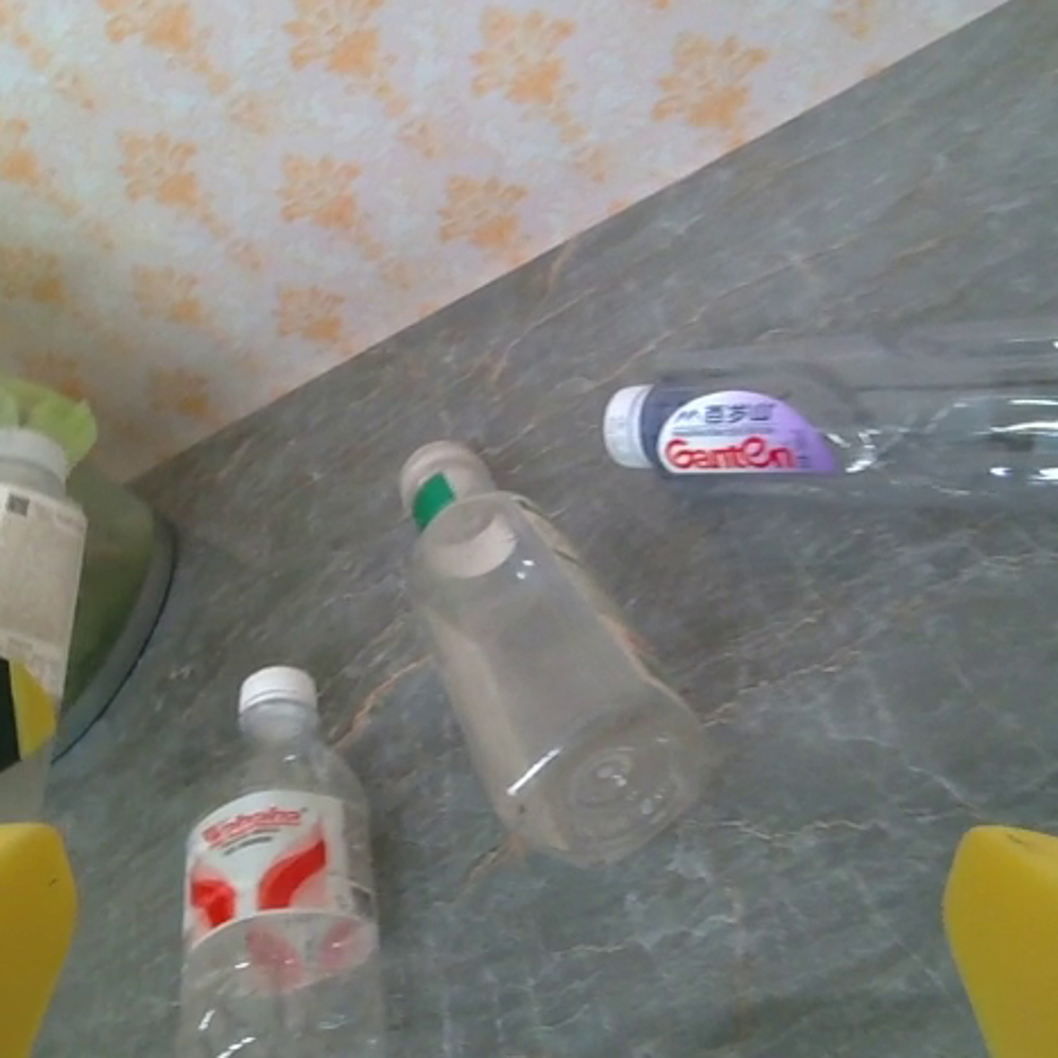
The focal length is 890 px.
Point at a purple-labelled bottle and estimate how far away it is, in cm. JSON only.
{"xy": [1052, 412], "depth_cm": 23.4}
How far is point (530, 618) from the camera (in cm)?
28.5
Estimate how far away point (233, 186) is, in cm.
51.4
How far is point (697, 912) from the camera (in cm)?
26.4
